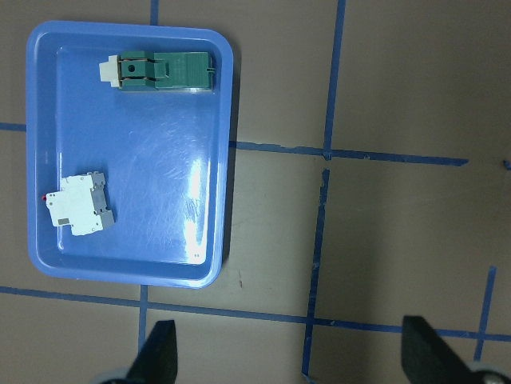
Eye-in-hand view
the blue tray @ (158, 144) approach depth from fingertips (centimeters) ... 35.1
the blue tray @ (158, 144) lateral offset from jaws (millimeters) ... left: 149
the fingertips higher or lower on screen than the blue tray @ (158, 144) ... lower
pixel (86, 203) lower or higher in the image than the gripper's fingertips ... higher
